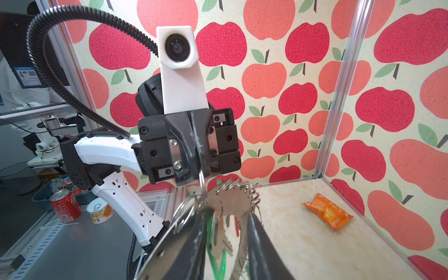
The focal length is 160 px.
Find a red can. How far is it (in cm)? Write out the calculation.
Pixel: (66, 206)
Endpoints: (57, 191), (74, 220)
Size in pixels = sqrt((74 - 57)^2 + (220 - 191)^2) = 34 px
Actual size: about 12.5 cm
Depth = focal length * actual size / size in pixels = 160 * 12.5 / 34 = 58.8 cm
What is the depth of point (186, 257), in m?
0.063
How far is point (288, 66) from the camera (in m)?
0.631
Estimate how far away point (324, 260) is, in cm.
49.9
